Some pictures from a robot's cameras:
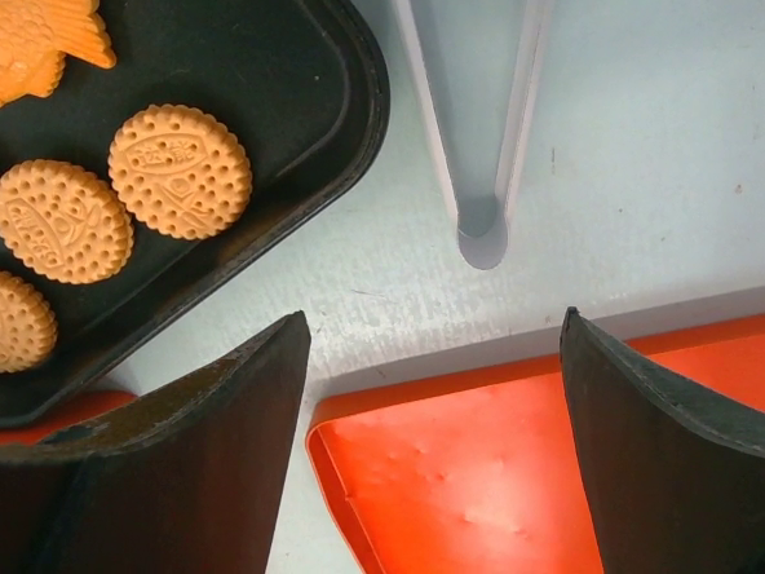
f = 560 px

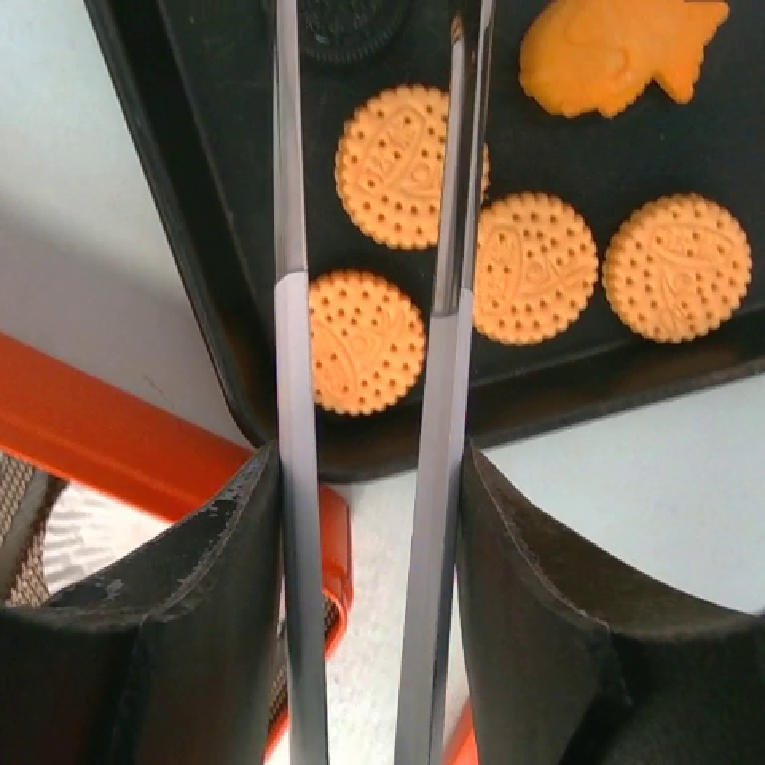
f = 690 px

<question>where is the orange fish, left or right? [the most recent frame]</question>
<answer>right</answer>
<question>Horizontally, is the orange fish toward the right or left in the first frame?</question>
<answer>left</answer>
